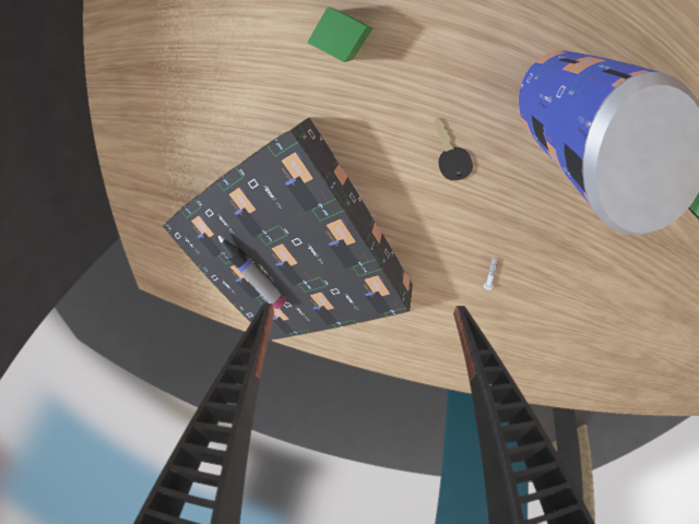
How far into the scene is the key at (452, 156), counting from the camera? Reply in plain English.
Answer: The key at (452, 156) has a depth from the camera of 205 millimeters.
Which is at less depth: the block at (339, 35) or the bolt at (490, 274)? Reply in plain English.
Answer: Of the block at (339, 35) and the bolt at (490, 274), the camera is closer to the block.
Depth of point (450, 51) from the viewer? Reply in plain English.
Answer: The camera is separated from point (450, 51) by 162 millimeters.
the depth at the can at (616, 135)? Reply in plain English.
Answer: From the look of it, the can at (616, 135) is 79 millimeters from the camera.
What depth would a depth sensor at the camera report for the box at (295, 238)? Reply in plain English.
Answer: Looking through the camera, the box at (295, 238) is about 242 millimeters away.
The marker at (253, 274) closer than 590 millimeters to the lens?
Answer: yep
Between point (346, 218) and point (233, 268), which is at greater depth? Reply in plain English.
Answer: Depth comparison of point (346, 218) and point (233, 268): the farther is point (233, 268).
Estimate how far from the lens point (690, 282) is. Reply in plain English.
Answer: The distance between the lens and point (690, 282) is 203 millimeters.
